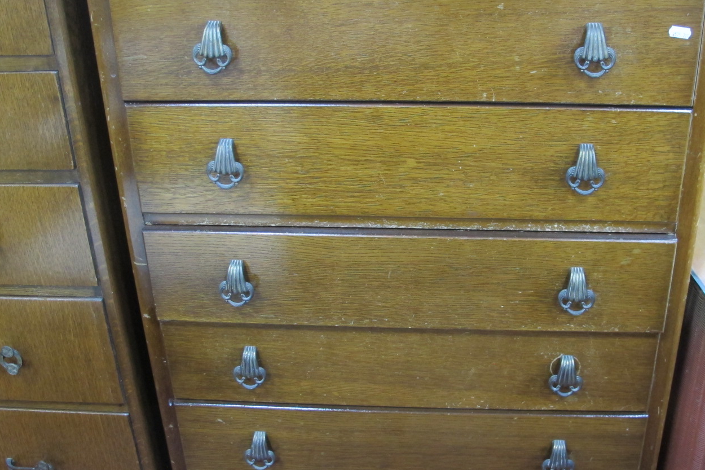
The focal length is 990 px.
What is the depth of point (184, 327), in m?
1.318
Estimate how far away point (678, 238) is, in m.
1.226
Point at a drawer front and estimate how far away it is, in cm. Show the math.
Pixel: (407, 43)
Endpoints: (118, 43), (696, 43)
Span in the image = 696 - 118 = 578 px
Actual span ≈ 67.1 cm
Depth = focal length × actual span / span in the image = 990 × 67.1 / 578 = 114.9 cm
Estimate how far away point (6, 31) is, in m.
1.172
